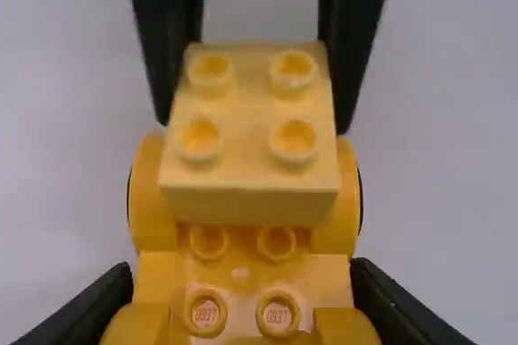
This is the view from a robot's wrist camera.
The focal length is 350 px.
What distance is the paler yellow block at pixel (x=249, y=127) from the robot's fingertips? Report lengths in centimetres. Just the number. 4.7
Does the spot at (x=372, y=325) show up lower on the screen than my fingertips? yes
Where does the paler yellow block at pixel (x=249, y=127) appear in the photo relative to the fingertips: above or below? above
